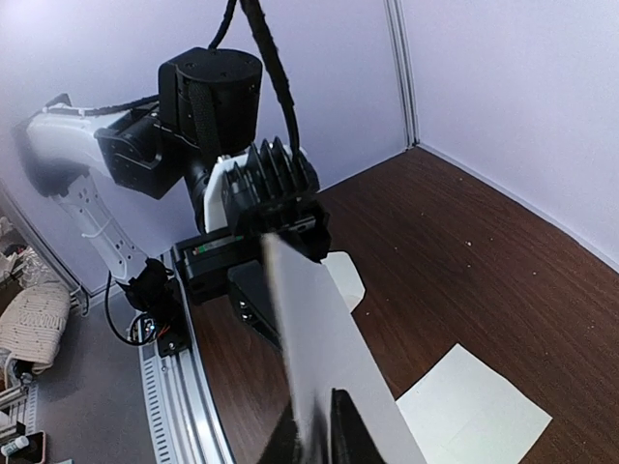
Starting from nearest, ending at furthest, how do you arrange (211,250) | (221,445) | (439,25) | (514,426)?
(211,250)
(514,426)
(221,445)
(439,25)

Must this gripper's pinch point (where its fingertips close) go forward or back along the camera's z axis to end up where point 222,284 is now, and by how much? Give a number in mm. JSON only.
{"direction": "forward", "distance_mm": 91}

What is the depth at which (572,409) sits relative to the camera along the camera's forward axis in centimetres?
30.2

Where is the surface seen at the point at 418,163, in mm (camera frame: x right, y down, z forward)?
(268, -170, 804)

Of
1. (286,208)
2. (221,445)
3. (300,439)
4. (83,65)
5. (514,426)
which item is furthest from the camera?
(83,65)

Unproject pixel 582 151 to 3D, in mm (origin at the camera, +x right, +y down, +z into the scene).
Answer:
(480, -140, 437)

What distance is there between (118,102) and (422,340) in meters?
0.696

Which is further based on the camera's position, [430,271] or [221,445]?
[430,271]

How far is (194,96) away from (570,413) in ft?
1.787

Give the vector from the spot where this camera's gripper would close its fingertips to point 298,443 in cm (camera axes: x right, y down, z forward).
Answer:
(-0.5, -0.5, -2.7)

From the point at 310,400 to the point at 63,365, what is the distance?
78.9cm

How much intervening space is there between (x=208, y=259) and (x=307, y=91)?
2.092ft

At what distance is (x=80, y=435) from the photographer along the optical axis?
0.422 m

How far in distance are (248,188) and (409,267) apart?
499 millimetres

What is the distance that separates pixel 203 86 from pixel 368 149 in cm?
75.0

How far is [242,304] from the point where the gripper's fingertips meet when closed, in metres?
0.111

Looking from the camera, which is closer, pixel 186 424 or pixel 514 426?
pixel 514 426

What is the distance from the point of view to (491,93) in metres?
0.578

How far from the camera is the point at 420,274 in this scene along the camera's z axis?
0.552 m

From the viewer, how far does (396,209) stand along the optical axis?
696mm

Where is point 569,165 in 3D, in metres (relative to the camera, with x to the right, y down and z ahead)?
(0.479, -0.120, 0.479)

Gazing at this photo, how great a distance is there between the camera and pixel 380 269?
58.3 centimetres

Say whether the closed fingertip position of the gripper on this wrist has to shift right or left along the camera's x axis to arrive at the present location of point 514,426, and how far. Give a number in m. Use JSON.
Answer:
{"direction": "right", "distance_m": 0.259}

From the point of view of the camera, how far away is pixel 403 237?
2.058 feet

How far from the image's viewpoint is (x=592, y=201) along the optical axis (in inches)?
17.91

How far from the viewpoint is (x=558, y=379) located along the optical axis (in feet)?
1.118
